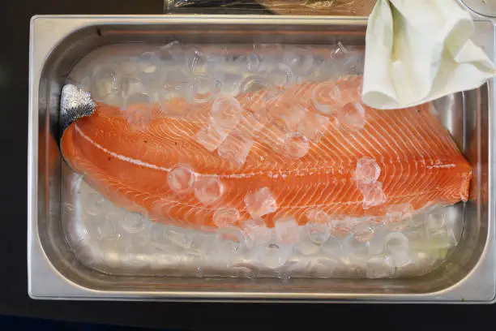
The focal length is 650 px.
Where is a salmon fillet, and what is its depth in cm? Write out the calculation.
Position in the image: (268, 157)
Edges: (64, 154), (466, 161)
Size in pixels = √((466 - 64)² + (161 - 154)²) = 402 px
Physical size ≈ 45.0 cm
Distance = focal length × physical size / size in pixels = 650 × 45.0 / 402 = 72.8 cm
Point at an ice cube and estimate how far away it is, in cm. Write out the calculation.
Position in the image: (235, 148)
Edges: (219, 154), (252, 143)
Size in pixels = √((252 - 219)² + (154 - 143)²) = 35 px
Physical size ≈ 3.9 cm
Distance = focal length × physical size / size in pixels = 650 × 3.9 / 35 = 72.4 cm
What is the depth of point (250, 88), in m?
0.780
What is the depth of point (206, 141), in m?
0.728
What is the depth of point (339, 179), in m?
0.718
